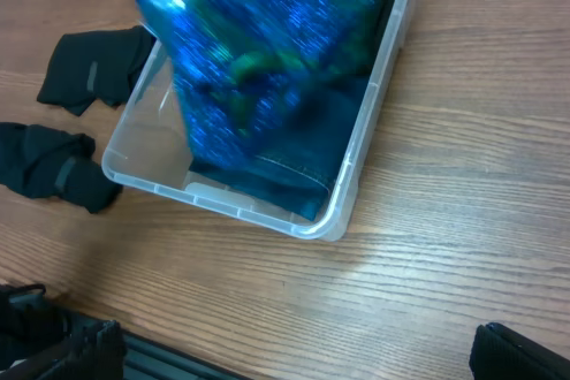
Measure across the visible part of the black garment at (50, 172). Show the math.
Actual span ≈ 10.6 cm
Edge pixels: (44, 197), (60, 131)
Span in pixels = √((60 - 44)² + (197 - 131)²) = 68 px
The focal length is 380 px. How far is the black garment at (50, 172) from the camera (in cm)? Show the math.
Depth = focal length × actual span / span in pixels = 380 × 10.6 / 68 = 59.2 cm
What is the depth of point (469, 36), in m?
0.473
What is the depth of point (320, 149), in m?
0.396
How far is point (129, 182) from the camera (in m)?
0.407
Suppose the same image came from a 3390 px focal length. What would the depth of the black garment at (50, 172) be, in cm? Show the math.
Depth = focal length × actual span / span in pixels = 3390 × 10.6 / 68 = 528.4 cm
